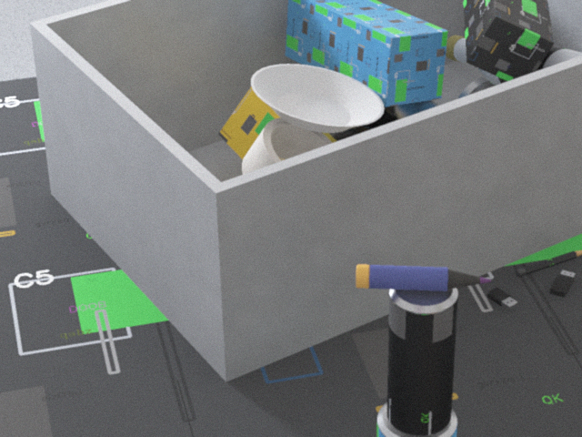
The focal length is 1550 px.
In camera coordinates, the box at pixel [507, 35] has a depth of 1.65m.
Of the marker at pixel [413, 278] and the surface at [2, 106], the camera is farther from the surface at [2, 106].
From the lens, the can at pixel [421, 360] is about 1.21m away.
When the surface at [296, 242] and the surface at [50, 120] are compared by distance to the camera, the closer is the surface at [296, 242].
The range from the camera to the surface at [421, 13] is 1.95m.
